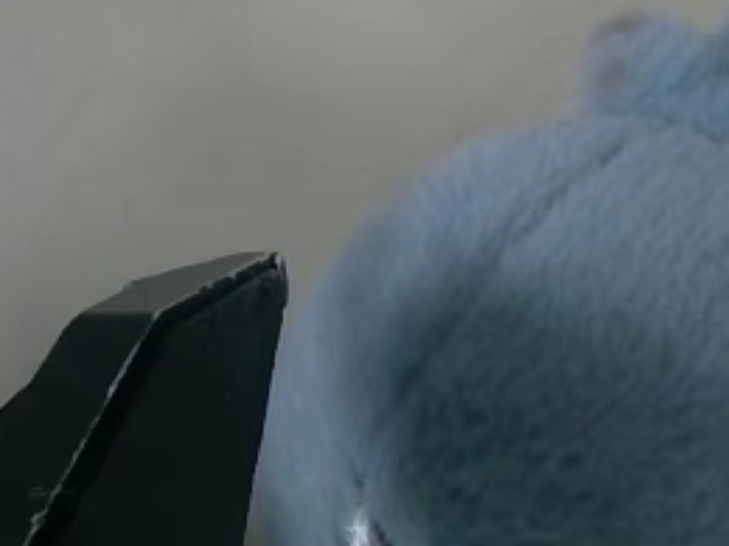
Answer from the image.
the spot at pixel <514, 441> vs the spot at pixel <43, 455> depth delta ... 29 mm
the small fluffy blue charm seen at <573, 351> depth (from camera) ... 99 mm
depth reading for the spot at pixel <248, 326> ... 99 mm
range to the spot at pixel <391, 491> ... 103 mm
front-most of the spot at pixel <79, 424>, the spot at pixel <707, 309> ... the spot at pixel <79, 424>
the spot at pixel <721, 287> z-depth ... 98 mm
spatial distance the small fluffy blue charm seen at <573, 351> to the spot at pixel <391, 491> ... 21 mm
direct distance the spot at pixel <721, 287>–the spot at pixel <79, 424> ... 56 mm
